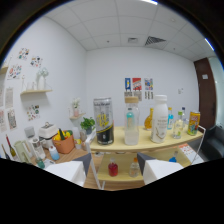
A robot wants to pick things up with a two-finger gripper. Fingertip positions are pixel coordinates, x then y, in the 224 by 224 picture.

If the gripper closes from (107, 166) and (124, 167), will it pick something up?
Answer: No

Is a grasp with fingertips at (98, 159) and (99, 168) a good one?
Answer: No

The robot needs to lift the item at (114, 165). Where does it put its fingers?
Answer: [[105, 164], [121, 164]]

